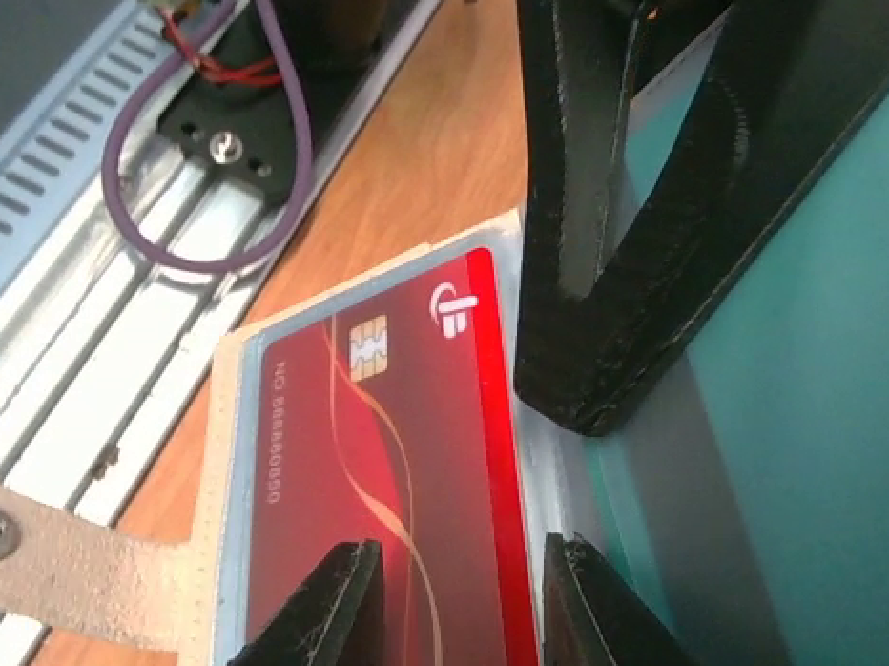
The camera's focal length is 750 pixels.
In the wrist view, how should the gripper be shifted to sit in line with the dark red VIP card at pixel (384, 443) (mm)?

Jog 12 mm to the left and 3 mm up.

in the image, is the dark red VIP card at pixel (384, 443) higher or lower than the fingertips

In the image, the dark red VIP card at pixel (384, 443) appears higher than the fingertips.

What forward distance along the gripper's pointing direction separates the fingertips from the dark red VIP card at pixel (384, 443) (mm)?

It's 26 mm.

